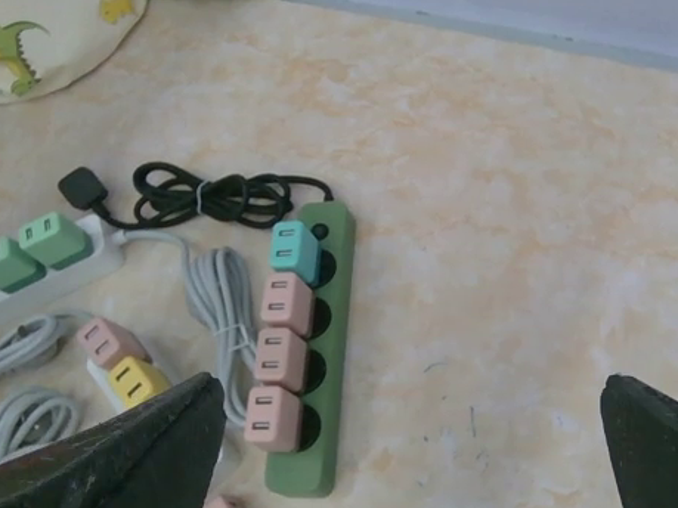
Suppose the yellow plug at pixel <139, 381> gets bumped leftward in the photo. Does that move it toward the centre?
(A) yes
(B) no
B

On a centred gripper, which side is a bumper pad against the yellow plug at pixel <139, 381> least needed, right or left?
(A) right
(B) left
A

